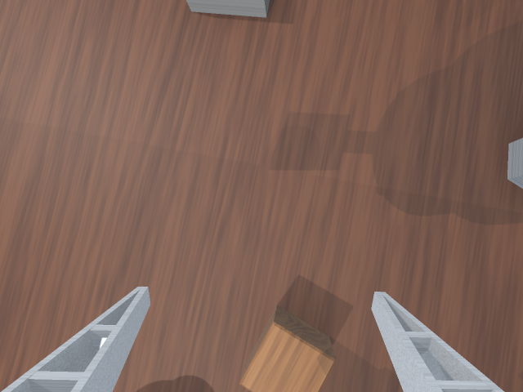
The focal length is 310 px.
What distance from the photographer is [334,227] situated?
19.5 cm

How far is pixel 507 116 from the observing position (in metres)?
0.191

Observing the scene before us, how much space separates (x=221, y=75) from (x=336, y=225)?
12.9cm

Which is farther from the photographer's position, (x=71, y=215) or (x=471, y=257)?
(x=71, y=215)

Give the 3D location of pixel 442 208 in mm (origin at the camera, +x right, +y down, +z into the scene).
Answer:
(112, 8, 190)

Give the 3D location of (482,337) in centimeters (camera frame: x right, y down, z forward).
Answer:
(13.0, 8.3, 18.0)

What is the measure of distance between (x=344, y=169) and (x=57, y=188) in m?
0.200

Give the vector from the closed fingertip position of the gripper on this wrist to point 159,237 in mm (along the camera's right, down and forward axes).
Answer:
(-69, -6, 105)

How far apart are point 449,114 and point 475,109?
17 millimetres

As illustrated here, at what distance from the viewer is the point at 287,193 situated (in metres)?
0.201

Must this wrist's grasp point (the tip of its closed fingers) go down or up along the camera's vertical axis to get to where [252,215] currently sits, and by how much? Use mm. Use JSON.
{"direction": "up", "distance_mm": 21}

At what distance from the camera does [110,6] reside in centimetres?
22.9

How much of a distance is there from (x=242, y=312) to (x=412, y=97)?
176 millimetres

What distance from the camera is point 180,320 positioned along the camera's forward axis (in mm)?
199

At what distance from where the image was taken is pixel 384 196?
19.4 centimetres

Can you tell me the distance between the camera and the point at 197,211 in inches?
8.10

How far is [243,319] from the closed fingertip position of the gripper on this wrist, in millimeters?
104

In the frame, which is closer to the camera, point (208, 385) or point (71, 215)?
point (208, 385)

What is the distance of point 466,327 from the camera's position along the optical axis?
181 mm

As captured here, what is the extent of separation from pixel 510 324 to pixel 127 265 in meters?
0.240

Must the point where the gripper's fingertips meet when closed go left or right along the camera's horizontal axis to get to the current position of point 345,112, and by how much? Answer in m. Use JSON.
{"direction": "right", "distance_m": 0.055}

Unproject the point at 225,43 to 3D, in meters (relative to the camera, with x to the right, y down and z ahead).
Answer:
(-0.025, -0.108, 0.216)

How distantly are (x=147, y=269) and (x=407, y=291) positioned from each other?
0.546 ft

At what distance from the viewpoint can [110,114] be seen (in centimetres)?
22.0
